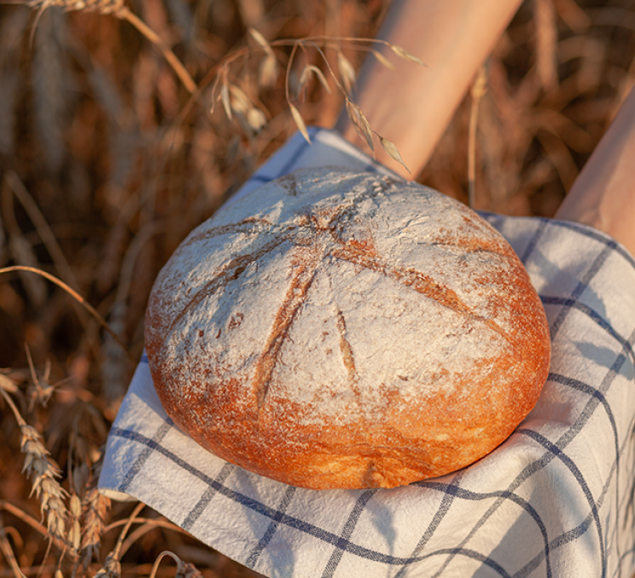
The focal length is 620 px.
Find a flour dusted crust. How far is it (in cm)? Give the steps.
Location: (346, 332)
Edges: (148, 326), (548, 343)
Apparent size = √((548 - 148)² + (343 - 326)²) = 400 px
True size ≈ 24.5 cm
Depth = focal length · true size / apparent size = 620 · 24.5 / 400 = 38.0 cm
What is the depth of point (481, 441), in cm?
38.2
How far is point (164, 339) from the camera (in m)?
0.40
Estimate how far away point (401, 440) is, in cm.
36.7
